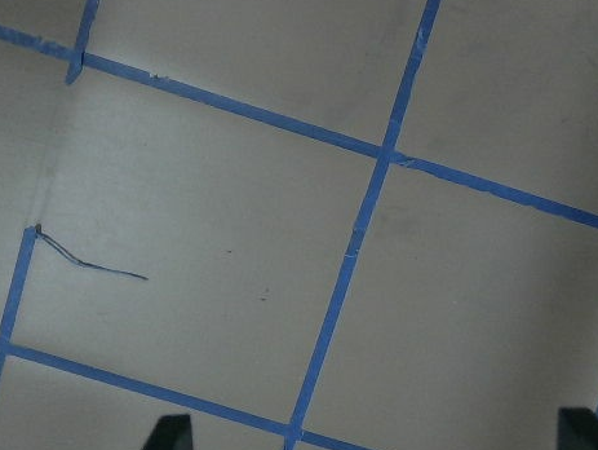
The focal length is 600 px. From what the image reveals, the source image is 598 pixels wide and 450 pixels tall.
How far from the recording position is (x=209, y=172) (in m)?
0.47

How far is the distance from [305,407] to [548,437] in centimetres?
20.5

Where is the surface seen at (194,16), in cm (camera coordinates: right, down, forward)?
(-7.9, -15.9, 45.7)

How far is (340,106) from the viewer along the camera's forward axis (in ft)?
1.52

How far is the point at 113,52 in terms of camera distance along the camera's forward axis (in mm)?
463

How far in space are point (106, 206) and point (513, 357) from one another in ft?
1.15

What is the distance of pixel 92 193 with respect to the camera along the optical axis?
1.578 feet

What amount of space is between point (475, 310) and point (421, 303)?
0.147 ft

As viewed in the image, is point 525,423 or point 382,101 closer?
point 382,101

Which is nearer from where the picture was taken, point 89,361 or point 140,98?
point 140,98

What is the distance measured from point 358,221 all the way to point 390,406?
0.517ft

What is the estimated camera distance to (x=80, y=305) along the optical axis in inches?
19.52

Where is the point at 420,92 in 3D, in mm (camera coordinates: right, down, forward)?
(94, -103, 459)

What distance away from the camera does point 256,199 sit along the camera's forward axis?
477 millimetres

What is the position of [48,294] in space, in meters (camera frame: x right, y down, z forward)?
(-0.201, 0.055, 0.495)

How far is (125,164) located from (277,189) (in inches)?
4.71

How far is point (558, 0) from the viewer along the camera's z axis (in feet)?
1.46

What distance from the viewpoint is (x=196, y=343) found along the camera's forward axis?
0.50 metres

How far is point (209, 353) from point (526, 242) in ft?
0.89

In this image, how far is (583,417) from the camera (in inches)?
5.38
